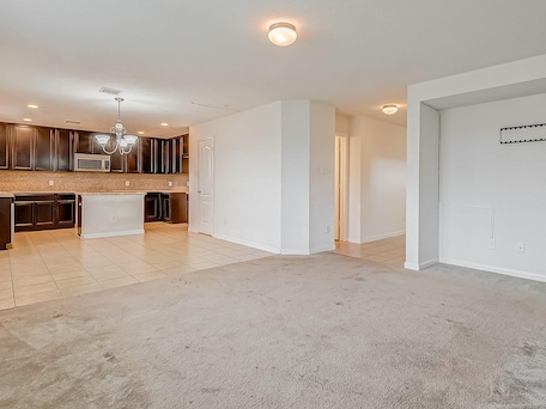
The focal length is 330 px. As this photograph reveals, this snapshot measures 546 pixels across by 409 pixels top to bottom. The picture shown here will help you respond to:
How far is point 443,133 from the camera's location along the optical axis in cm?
463

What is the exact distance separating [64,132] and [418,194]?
27.5ft

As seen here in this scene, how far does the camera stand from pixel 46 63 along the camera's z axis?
3.91 metres

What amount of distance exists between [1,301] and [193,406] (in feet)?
8.89

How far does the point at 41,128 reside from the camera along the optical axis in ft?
26.7

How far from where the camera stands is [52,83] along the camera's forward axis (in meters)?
4.66

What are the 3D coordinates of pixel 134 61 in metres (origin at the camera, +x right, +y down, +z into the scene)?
(-1.55, -1.63, 3.77)

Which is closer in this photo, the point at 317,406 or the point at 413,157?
the point at 317,406

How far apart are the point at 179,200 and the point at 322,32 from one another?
24.3ft

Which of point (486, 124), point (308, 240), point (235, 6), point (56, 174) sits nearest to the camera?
point (235, 6)

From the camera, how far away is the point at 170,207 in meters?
9.59

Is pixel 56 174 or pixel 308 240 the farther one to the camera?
pixel 56 174

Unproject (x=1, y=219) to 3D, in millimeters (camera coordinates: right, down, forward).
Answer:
(-4416, 225, 5766)

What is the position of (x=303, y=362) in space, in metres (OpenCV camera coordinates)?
(0.21, 1.02, 2.17)

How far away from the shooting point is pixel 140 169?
952 cm

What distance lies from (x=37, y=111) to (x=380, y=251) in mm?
6905

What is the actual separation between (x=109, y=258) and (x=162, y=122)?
11.8 feet

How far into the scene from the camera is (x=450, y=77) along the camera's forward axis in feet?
12.7

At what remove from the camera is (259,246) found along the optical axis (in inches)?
234

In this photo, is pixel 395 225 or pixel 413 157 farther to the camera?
pixel 395 225

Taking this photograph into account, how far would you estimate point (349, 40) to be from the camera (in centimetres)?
300

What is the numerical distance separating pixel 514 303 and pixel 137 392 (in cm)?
335

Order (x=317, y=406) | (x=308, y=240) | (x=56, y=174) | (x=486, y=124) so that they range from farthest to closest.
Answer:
1. (x=56, y=174)
2. (x=308, y=240)
3. (x=486, y=124)
4. (x=317, y=406)
